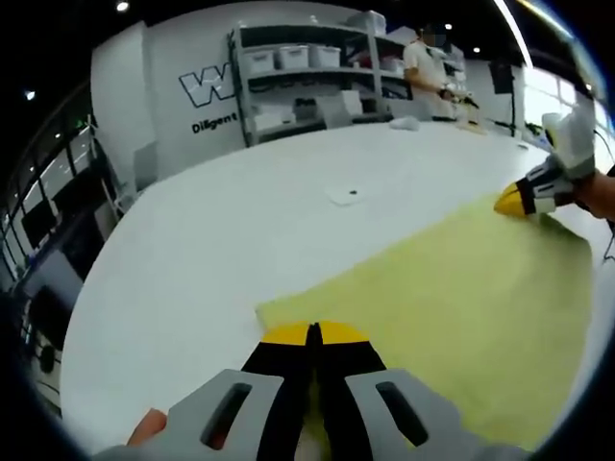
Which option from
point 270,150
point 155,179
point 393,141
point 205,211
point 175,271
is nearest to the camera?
point 175,271

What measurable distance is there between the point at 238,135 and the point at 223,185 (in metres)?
2.08

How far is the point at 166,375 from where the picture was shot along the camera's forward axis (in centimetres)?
9.0

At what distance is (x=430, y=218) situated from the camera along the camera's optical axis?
200mm

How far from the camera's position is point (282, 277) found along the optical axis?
0.16 metres

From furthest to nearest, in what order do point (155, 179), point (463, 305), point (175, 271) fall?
point (155, 179), point (175, 271), point (463, 305)

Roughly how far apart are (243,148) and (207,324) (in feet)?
7.87

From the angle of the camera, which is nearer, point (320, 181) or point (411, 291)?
point (411, 291)

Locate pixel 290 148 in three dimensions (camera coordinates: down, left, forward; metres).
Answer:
(-0.238, 0.062, 0.562)

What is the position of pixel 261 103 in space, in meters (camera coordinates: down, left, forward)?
(-1.478, 0.583, 2.006)

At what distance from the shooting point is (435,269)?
137 mm

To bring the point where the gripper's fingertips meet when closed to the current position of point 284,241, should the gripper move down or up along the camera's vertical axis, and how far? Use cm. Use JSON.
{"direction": "up", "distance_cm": 3.9}

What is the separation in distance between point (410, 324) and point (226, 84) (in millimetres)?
2534

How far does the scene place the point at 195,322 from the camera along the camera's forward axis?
13.1 cm

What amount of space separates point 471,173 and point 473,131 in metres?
0.88

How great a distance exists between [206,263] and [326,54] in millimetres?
2190

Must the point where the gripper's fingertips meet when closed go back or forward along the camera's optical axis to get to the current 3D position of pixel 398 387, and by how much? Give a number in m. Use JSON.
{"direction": "back", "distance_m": 0.076}

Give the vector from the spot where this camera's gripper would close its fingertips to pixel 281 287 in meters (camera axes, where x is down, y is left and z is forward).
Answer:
(-0.005, 0.022, 0.030)

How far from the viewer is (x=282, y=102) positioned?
2.12 m

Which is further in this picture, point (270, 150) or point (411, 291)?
point (270, 150)

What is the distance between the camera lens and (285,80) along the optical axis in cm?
195.6

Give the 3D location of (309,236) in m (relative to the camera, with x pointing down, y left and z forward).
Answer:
(0.007, 0.002, 0.204)

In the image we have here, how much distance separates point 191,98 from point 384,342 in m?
2.52

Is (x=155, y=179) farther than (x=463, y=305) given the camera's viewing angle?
Yes

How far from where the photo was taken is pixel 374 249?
0.576 ft

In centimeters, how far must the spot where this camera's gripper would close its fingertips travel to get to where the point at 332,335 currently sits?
3.7

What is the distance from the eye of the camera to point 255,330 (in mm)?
124
